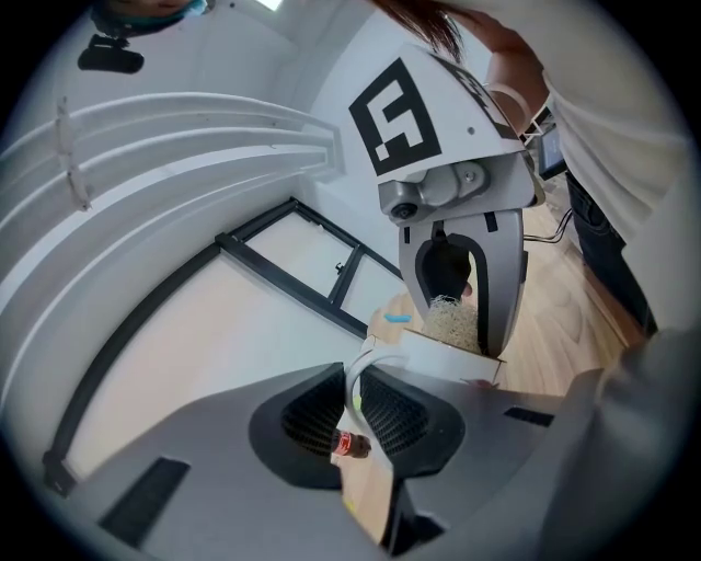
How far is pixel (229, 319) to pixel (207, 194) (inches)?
It's about 27.7 in.
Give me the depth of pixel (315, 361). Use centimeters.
Somewhere near 82.5 cm.
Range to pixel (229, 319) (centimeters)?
74.0 cm.
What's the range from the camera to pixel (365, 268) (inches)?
I'd estimate 49.9 in.
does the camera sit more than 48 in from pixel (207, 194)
no
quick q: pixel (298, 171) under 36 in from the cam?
no
